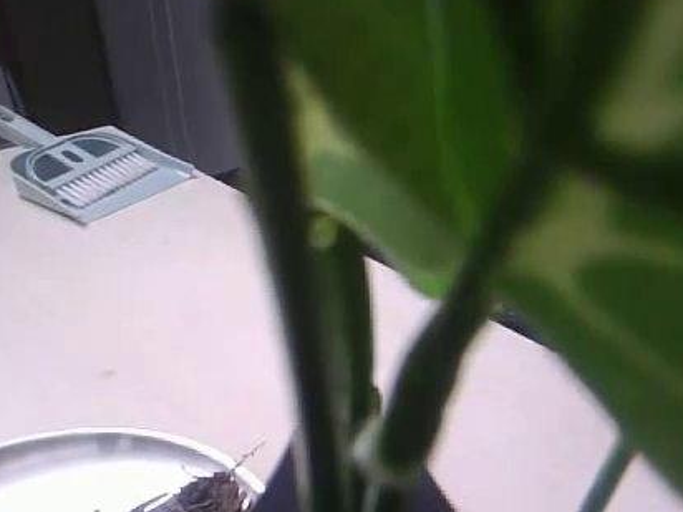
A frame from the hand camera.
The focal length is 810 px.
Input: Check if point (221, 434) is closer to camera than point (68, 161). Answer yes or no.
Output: Yes.
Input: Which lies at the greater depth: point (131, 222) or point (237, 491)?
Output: point (131, 222)
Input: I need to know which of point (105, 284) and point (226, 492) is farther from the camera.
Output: point (105, 284)
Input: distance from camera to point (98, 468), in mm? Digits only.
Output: 348
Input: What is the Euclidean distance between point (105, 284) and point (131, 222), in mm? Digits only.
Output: 78
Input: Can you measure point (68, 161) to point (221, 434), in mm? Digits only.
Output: 351
